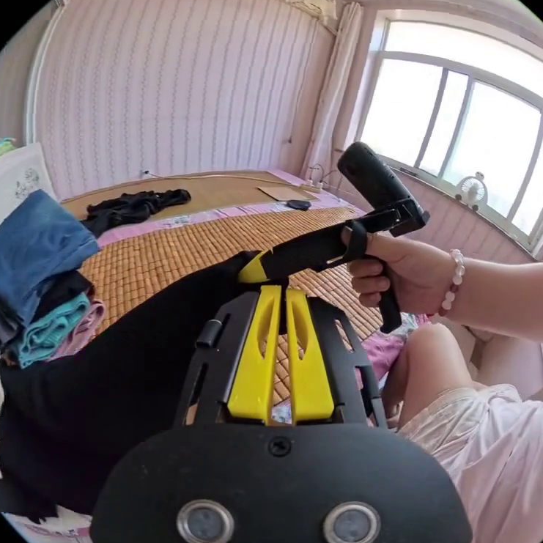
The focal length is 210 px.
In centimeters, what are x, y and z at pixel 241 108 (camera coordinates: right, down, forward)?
(-30.0, -150.0, 156.0)

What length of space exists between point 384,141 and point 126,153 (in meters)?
2.37

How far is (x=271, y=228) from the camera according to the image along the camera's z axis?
3.167ft

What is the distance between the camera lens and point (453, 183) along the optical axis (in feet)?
4.08

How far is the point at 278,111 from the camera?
1.74 metres

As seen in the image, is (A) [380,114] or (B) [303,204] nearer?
(B) [303,204]

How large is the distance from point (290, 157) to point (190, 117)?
3.873ft

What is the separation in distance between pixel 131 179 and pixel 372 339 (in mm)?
1977

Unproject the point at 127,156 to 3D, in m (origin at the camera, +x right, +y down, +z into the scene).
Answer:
(-1.173, -0.936, 1.296)

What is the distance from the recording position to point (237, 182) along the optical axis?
1.55 metres

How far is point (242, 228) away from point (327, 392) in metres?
0.91

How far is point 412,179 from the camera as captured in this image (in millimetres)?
1492

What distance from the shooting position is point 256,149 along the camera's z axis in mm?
1902

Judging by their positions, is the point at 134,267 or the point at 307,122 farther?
the point at 307,122

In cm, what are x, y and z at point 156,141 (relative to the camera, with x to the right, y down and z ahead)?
(-95.4, -106.8, 137.0)

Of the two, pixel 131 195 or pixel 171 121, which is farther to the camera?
pixel 171 121

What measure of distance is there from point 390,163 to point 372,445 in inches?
90.15

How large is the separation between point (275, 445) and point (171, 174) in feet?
6.60

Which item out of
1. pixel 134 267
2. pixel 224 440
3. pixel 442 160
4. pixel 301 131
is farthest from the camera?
pixel 301 131

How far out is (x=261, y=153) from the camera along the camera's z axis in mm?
1953

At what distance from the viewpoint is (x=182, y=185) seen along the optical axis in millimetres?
1367

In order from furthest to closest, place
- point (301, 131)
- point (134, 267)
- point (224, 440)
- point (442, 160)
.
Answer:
point (301, 131), point (442, 160), point (134, 267), point (224, 440)

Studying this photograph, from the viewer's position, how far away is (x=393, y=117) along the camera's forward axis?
1510 millimetres
